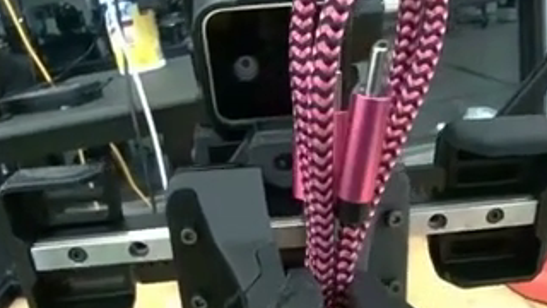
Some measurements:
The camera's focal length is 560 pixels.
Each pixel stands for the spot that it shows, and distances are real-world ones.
How far off is the spot at pixel (247, 302) from the spot at pixel (182, 225)?
1.5 inches.
Assess if the spot at pixel (173, 115) is at a larger distance from the camera than the spot at pixel (247, 302).
Yes.
Which of these two is further from the camera: the spot at pixel (91, 81), the spot at pixel (182, 225)?
The spot at pixel (91, 81).
Tell me the distance between the spot at pixel (142, 228) and the spot at pixel (284, 159).
2.1 inches.
Report the depth value at the spot at pixel (142, 228).
7.4 inches.
Give the depth of the spot at pixel (284, 159) relative to the camera.
7.5 inches.
Compute the depth of the spot at pixel (419, 204) in camera coordinates.
7.5 inches.
Measure how far the spot at pixel (91, 81) and the spot at pixel (173, 115) are from each other.
12.5 inches.
